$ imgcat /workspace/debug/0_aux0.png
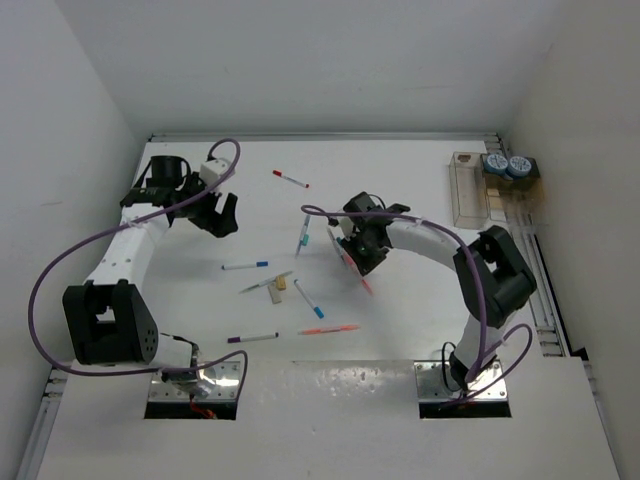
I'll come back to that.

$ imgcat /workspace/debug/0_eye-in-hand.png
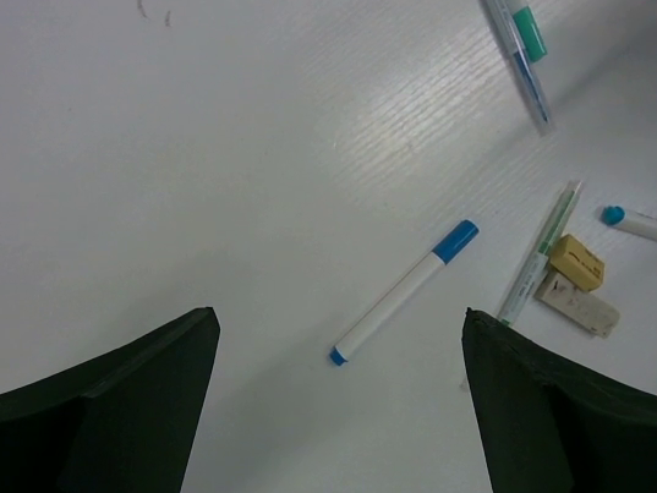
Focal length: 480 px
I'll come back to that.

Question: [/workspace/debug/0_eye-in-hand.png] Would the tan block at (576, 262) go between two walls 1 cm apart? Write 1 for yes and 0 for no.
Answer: 0

